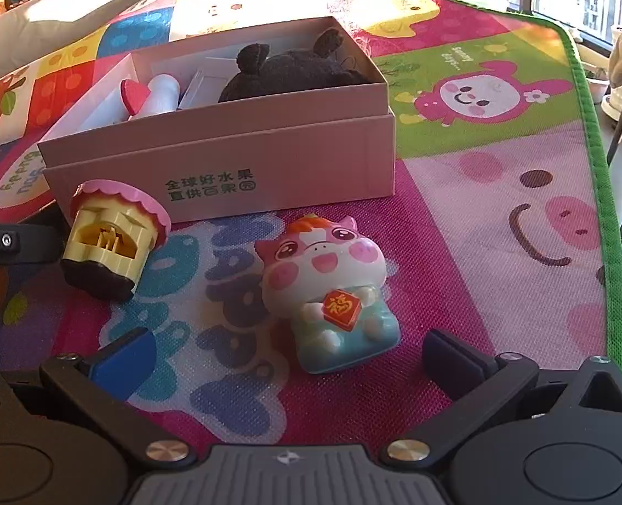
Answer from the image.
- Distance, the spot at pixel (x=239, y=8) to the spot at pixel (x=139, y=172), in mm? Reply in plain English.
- The estimated distance from the spot at pixel (x=139, y=172) to the spot at pixel (x=239, y=8) is 363 millimeters.
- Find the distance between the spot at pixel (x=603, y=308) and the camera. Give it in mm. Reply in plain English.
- From the lens, the spot at pixel (x=603, y=308) is about 146 millimeters away.
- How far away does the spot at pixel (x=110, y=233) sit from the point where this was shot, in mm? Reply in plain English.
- The distance from the camera to the spot at pixel (x=110, y=233) is 172 millimeters.
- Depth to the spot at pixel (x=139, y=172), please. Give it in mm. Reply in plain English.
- The distance between the lens and the spot at pixel (x=139, y=172) is 199 millimeters.
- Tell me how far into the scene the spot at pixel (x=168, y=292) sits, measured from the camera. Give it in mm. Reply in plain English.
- The spot at pixel (x=168, y=292) appears at a camera distance of 190 millimeters.
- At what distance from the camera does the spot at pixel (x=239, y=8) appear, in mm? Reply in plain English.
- In camera coordinates, the spot at pixel (x=239, y=8) has a depth of 446 millimeters.
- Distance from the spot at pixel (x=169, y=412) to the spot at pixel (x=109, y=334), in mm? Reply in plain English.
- Measured in 3D, the distance from the spot at pixel (x=109, y=334) to the spot at pixel (x=169, y=412) is 54 millimeters.
